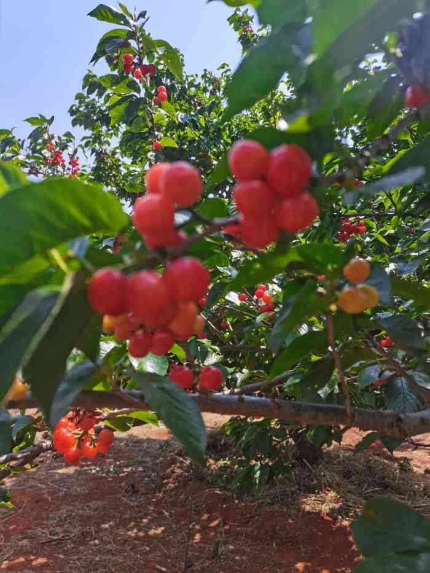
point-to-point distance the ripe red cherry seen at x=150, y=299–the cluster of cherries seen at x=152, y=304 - 2 millimetres.
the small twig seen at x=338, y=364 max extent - 63 millimetres.
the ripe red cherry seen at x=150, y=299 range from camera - 215 millimetres.
